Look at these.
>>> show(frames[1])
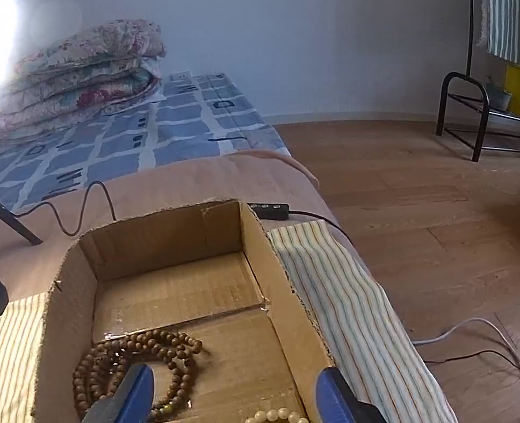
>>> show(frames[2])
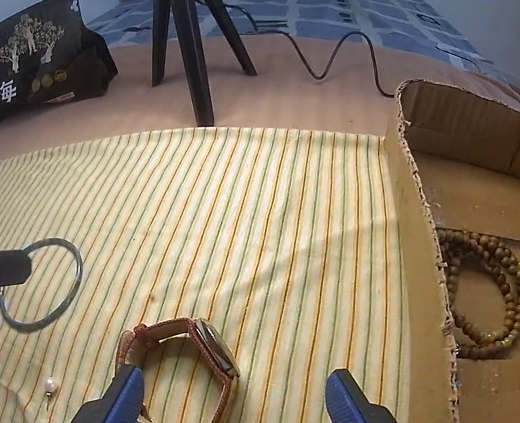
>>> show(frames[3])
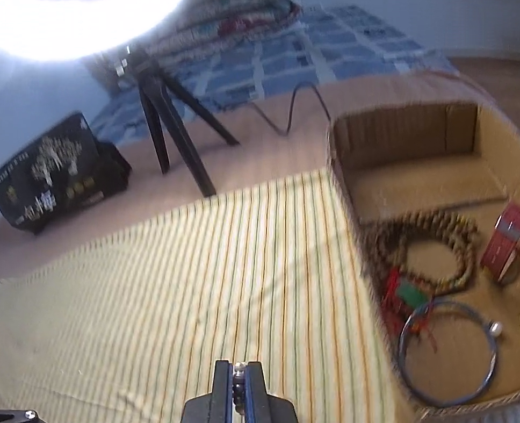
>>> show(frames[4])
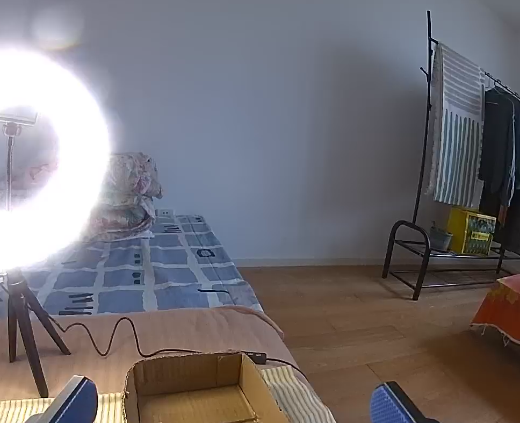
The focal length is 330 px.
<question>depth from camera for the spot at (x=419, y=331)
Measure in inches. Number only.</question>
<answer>50.9</answer>
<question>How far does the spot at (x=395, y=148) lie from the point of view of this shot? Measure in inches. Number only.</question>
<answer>79.5</answer>
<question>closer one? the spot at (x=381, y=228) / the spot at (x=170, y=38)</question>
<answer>spot at (x=170, y=38)</answer>
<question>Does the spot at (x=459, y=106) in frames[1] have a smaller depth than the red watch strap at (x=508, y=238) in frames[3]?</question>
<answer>No.</answer>
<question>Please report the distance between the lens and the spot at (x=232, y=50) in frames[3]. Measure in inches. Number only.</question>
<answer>39.3</answer>
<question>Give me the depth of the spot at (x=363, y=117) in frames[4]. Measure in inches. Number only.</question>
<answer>75.3</answer>
